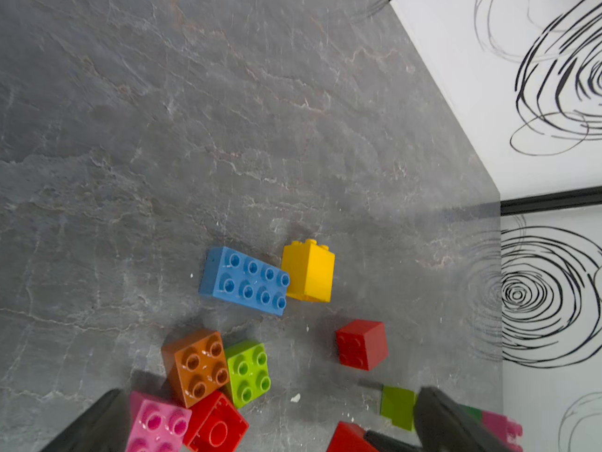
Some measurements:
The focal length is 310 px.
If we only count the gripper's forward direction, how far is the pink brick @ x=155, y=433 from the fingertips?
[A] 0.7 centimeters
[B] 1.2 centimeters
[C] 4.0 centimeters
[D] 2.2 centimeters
[C] 4.0 centimeters

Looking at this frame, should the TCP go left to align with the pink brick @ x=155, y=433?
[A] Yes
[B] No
[A] Yes

